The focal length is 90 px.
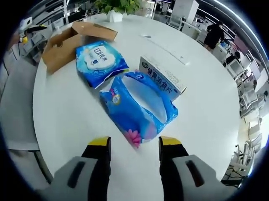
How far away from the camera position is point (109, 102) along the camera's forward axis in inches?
5.86

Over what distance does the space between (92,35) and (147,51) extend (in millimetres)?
220

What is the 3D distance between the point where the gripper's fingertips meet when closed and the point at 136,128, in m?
0.01

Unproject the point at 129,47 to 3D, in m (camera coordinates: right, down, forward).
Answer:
(-0.022, -0.202, 0.304)

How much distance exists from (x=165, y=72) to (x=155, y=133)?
0.12 m

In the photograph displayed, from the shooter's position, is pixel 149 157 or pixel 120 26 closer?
pixel 149 157

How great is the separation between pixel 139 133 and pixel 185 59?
36.7 centimetres

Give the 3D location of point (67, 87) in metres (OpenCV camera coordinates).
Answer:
(-0.189, -0.032, 0.194)

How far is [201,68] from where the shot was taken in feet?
1.02

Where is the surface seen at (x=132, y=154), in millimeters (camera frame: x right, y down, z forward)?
(-3, 104, 143)

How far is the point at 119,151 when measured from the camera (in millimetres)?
143

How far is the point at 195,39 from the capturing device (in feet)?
6.09

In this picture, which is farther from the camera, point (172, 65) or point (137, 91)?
point (172, 65)

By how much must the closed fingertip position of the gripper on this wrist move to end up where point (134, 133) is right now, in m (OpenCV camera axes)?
(-0.011, 0.001, 0.007)

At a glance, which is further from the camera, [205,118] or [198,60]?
[198,60]

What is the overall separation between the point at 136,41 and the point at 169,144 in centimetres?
40.5

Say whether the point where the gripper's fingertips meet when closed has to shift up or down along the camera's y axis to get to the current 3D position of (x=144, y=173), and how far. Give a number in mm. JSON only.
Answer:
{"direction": "down", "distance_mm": 90}

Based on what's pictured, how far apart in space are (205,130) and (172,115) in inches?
6.15

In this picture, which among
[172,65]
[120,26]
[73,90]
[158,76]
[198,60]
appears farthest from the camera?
[120,26]

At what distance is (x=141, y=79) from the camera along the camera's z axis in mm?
156

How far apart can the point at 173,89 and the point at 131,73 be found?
86mm

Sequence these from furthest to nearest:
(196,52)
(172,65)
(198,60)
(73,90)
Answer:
(196,52), (198,60), (172,65), (73,90)

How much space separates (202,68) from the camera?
31.5 cm

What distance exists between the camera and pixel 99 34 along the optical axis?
0.808 feet

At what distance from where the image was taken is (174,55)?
315 mm

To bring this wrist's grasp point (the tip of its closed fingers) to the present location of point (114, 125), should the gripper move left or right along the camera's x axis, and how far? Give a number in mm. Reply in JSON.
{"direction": "left", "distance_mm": 50}

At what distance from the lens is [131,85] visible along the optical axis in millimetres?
147
